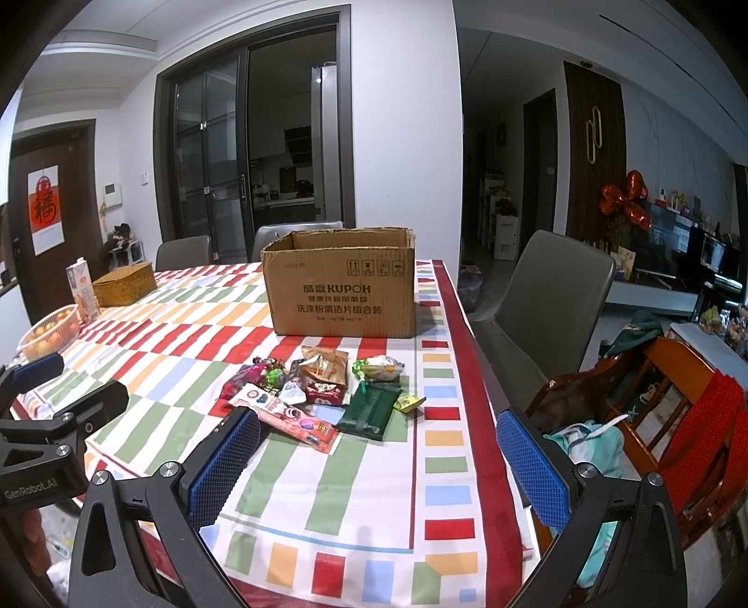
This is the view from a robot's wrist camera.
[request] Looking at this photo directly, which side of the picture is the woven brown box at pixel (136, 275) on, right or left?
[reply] left
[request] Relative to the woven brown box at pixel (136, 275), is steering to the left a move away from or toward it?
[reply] toward
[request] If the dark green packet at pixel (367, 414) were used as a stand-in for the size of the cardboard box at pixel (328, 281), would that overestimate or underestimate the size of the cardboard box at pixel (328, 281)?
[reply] underestimate
